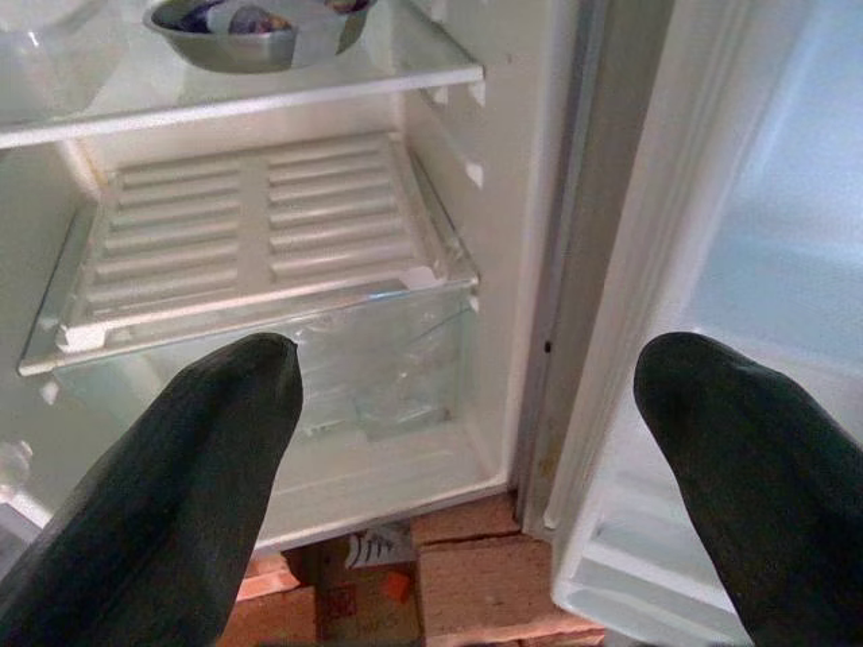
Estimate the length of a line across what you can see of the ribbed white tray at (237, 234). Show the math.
Actual size ~ 29.3 cm
Opposite edges: (81, 264), (423, 200)
Size in the image = sqrt((423 - 81)**2 + (264 - 200)**2) = 348 px
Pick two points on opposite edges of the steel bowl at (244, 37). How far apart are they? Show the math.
Actual size ~ 12.2 cm
Opposite edges: (163, 37), (359, 37)
Size in the image = 359 - 163 = 196 px
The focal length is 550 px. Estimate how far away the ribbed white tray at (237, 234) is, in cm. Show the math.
Distance = focal length * actual size / size in the image = 550 * 29.3 / 348 = 46.3 cm
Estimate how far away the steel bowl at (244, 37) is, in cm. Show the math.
Distance = focal length * actual size / size in the image = 550 * 12.2 / 196 = 34.2 cm
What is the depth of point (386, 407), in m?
0.59
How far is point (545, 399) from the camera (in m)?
0.42
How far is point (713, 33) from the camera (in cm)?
17.0
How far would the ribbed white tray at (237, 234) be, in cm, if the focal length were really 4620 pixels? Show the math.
Distance = focal length * actual size / size in the image = 4620 * 29.3 / 348 = 389.0 cm
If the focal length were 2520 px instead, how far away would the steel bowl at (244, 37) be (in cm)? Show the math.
Distance = focal length * actual size / size in the image = 2520 * 12.2 / 196 = 156.9 cm
